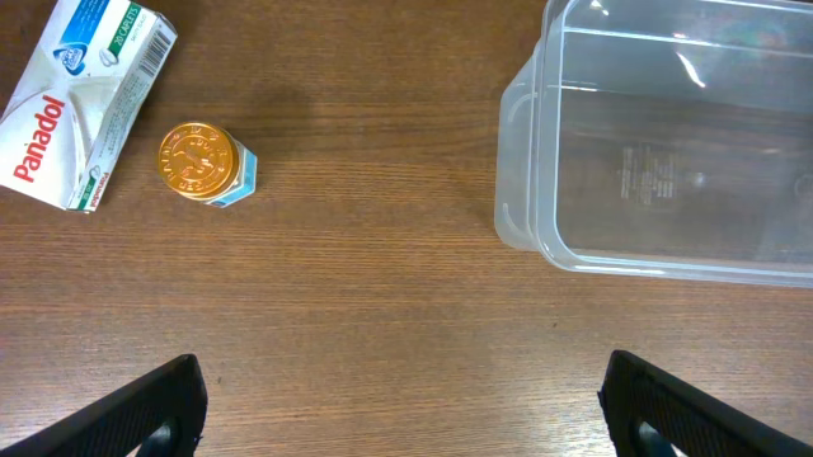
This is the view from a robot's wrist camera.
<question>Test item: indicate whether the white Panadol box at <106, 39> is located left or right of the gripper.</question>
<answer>left</answer>
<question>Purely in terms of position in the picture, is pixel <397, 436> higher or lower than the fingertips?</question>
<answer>lower</answer>
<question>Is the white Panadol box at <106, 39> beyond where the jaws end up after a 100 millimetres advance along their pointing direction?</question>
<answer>yes</answer>
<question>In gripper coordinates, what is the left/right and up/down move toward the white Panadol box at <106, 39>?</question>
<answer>left: 168 millimetres / up: 67 millimetres</answer>
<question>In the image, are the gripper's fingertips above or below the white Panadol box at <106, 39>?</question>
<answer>below</answer>
